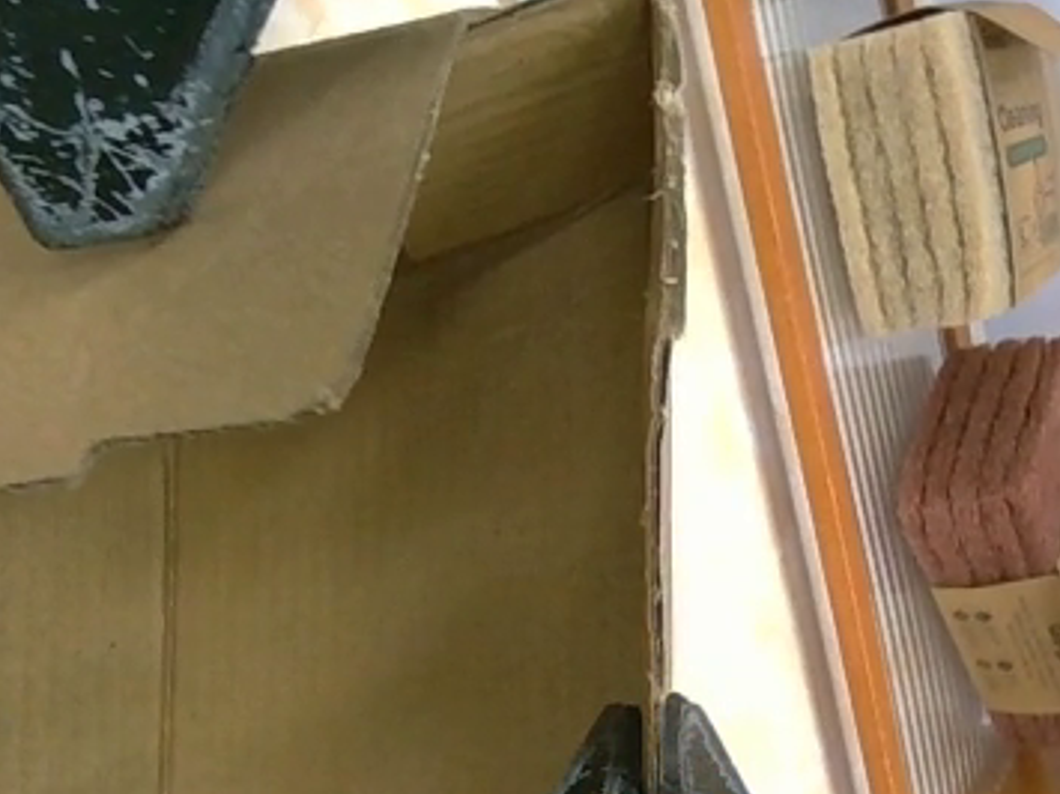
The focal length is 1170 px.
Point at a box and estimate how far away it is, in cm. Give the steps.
Location: (945, 126)
Edge pixels: (941, 11), (977, 319)
Span in the image = √((977 − 941)² + (319 − 11)²) = 310 px
True span ≈ 9.8 cm
Distance = focal length × true span ÷ span in the image = 1170 × 9.8 ÷ 310 = 37.0 cm
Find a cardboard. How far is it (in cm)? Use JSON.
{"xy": [195, 574], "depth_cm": 19.1}
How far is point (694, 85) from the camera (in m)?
0.35
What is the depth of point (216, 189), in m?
0.12
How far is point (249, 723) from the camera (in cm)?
18.5
